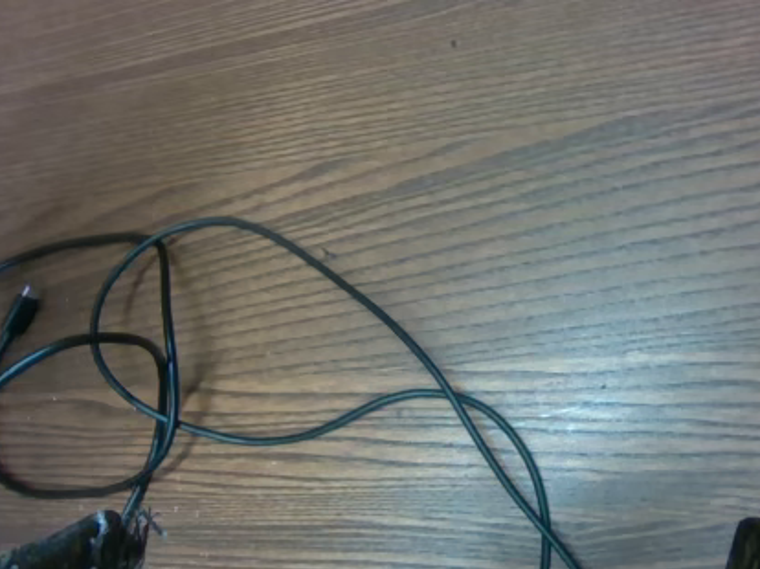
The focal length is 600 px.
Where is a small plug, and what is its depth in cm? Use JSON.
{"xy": [24, 309], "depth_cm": 35.2}
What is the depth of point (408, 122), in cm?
32.5
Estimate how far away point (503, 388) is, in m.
0.279
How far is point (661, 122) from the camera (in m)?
0.291
